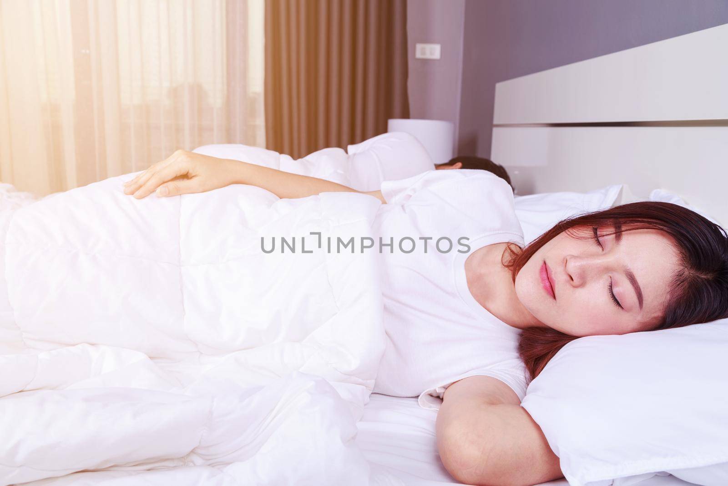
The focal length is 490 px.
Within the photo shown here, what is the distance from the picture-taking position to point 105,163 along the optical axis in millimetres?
3049

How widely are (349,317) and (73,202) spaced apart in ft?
2.01

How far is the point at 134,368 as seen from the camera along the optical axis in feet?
2.85

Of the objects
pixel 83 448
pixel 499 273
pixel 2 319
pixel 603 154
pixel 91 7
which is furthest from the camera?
pixel 91 7

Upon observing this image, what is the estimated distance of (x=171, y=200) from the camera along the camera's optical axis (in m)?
1.08

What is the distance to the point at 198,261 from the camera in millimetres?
1008

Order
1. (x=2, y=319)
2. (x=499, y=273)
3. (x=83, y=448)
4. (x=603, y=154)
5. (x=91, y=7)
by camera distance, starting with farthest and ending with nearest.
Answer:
(x=91, y=7), (x=603, y=154), (x=499, y=273), (x=2, y=319), (x=83, y=448)

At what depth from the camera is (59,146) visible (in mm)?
2975

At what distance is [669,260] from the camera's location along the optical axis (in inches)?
34.4

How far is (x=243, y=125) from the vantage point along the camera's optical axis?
10.6 feet

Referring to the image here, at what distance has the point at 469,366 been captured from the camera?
100 centimetres

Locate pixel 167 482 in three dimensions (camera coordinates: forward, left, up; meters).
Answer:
(0.62, 0.25, -0.30)

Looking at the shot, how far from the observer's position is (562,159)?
6.17ft

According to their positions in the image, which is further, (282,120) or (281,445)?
(282,120)

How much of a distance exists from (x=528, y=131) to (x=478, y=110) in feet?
3.59

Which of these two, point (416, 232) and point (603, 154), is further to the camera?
point (603, 154)

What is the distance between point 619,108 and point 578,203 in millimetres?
337

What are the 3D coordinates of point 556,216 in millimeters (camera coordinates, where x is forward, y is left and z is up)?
(1474, -580, 81)

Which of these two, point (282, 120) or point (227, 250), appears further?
point (282, 120)

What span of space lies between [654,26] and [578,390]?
1.26m

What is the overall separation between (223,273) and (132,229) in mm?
199

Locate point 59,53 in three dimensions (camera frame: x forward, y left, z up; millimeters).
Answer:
(2842, 1767, 1101)

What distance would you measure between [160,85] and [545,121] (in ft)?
7.55
